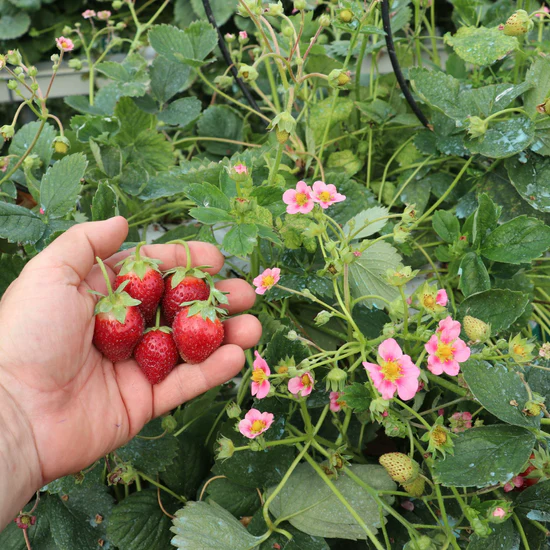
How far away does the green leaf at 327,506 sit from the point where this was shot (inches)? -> That's 19.2in.
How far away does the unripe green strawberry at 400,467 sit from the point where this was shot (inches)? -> That's 17.6in.
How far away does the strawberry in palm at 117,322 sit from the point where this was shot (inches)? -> That's 18.7in.
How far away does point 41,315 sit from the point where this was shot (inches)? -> That's 17.9in.
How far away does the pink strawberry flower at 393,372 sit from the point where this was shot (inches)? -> That's 16.7in.
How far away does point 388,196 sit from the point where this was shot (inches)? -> That's 23.8in.
